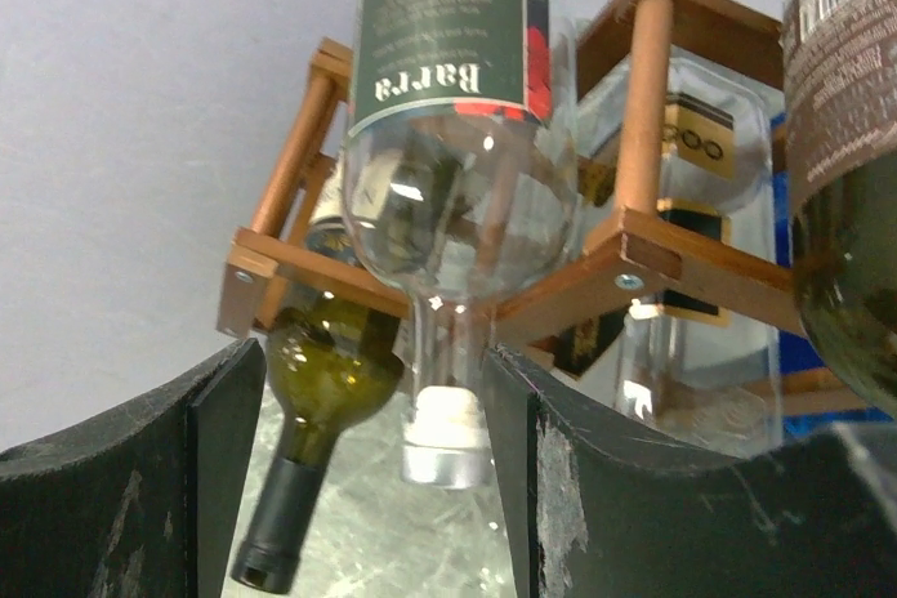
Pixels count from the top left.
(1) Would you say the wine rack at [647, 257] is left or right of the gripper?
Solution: right
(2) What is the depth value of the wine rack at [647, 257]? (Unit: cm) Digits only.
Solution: 15.3
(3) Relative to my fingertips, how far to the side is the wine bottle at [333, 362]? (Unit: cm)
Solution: left 2.4
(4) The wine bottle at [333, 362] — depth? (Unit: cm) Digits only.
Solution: 27.5
